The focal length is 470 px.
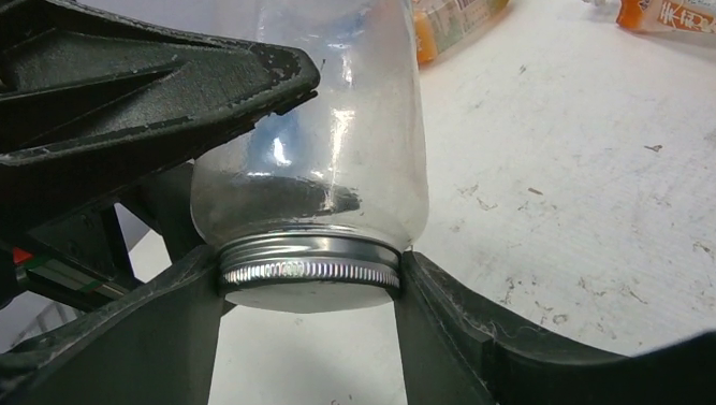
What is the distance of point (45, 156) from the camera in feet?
0.297

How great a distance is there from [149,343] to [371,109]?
80 millimetres

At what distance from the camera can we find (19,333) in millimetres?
565

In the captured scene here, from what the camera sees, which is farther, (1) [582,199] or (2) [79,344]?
(1) [582,199]

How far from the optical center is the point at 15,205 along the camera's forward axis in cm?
9.5

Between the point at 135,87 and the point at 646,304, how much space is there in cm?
33.2

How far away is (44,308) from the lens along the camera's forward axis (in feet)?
1.883

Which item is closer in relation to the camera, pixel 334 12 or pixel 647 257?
pixel 334 12

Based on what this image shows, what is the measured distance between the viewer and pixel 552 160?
0.411 meters

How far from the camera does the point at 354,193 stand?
4.67 inches

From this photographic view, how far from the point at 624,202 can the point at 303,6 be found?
0.321m

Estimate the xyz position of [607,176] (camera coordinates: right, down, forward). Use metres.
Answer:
(0.195, -0.020, 0.382)

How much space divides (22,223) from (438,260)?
1.092 feet

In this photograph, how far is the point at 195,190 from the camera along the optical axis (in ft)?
0.416

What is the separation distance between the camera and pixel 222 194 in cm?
11.9

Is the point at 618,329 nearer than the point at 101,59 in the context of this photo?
No

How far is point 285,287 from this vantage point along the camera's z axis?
0.112 m

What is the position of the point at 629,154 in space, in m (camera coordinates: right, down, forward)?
(0.214, -0.038, 0.386)

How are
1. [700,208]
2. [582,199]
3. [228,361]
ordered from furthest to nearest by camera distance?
[228,361], [582,199], [700,208]

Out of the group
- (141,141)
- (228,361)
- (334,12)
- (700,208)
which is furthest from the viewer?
(228,361)

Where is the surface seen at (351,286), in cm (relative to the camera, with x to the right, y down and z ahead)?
(-0.2, 2.1, 11.5)

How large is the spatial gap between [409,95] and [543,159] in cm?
31.2

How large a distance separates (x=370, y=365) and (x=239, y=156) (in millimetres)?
288
